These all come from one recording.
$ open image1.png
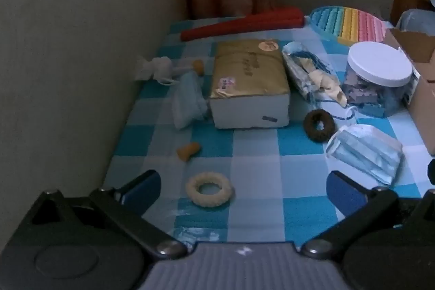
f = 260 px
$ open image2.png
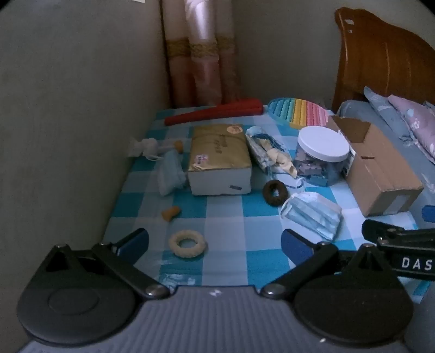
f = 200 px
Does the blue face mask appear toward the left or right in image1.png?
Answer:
Right
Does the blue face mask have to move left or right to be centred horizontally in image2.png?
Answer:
Left
